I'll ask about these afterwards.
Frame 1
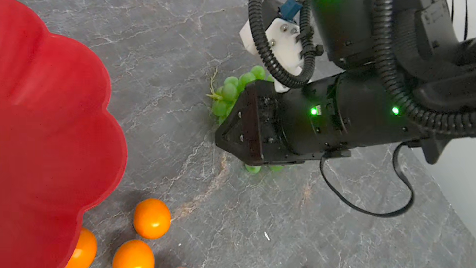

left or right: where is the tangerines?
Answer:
Left.
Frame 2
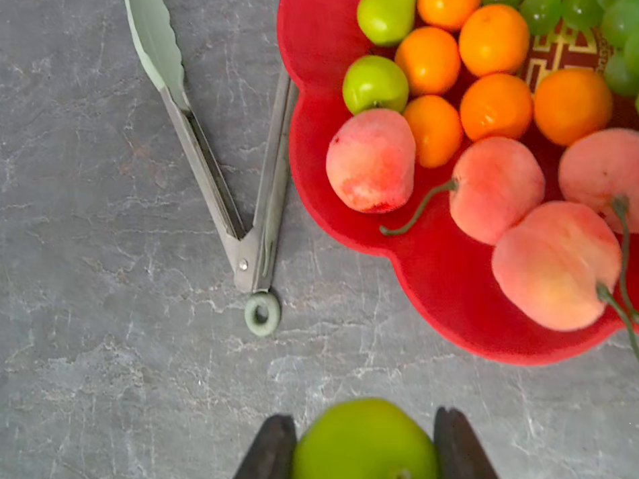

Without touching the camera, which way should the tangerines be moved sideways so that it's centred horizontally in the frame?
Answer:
Left.
